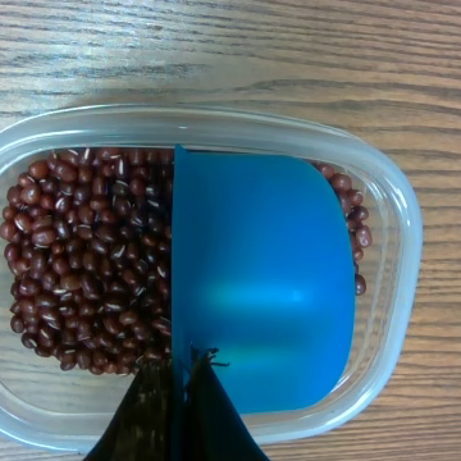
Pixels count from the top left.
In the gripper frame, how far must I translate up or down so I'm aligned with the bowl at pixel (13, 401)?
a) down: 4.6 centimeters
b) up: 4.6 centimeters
a)
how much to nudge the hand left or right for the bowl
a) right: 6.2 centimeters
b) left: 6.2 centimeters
b)
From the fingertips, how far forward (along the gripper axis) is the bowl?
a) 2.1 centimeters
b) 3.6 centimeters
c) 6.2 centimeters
b)
